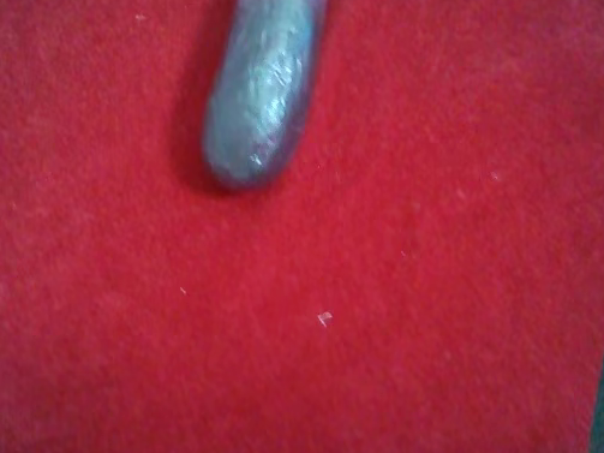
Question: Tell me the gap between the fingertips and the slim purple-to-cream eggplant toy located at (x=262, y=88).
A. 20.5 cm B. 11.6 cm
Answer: A.

